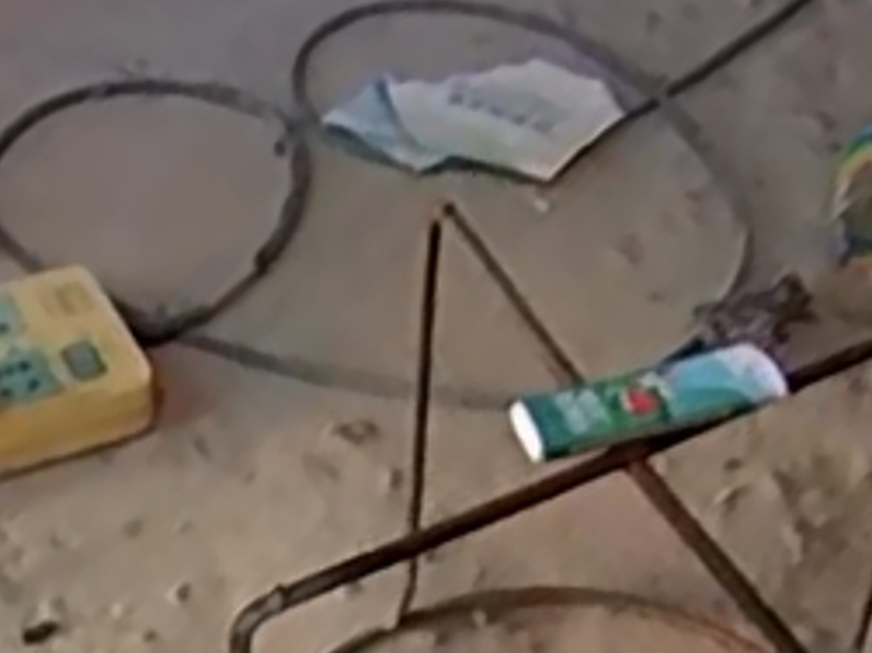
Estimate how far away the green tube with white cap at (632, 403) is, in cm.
57.8
